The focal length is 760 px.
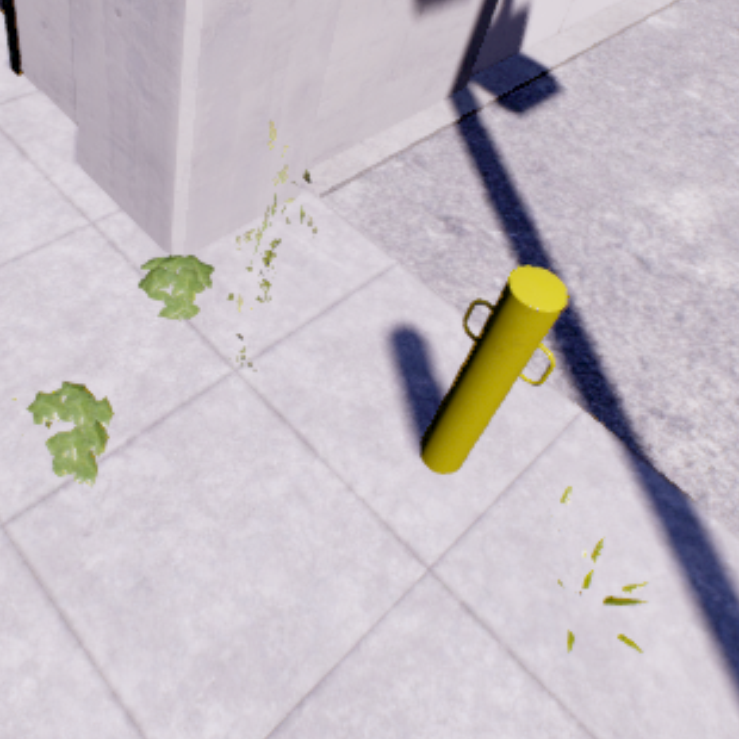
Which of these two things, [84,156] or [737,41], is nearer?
[84,156]

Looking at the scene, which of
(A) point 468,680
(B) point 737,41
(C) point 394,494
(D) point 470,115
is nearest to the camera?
(A) point 468,680

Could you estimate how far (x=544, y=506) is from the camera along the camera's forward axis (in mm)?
3748

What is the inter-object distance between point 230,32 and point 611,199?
3301 millimetres

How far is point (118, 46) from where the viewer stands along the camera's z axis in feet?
11.0

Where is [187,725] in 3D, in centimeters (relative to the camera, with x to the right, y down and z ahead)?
(-67, 123, 286)

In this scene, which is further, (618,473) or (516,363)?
(618,473)

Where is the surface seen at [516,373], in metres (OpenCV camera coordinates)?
(0.54, -0.01, 3.08)

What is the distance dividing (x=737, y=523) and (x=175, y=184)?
3197mm

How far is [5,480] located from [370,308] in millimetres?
2015

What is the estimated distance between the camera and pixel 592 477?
3.90 metres

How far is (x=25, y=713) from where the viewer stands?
274cm

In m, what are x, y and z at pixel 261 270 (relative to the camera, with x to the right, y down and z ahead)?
(-0.58, -0.53, 3.90)

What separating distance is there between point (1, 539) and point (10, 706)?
0.60 metres

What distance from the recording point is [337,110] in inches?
182

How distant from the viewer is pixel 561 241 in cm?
510

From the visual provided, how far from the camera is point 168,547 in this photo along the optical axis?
3.18 meters

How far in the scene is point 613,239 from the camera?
5.23 metres

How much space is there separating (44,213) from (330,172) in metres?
1.86

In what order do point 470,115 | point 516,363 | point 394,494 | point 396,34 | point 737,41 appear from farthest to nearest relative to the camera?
point 737,41
point 470,115
point 396,34
point 394,494
point 516,363

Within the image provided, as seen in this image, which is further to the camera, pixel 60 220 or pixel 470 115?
pixel 470 115

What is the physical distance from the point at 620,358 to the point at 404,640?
219 cm

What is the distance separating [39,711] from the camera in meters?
2.75
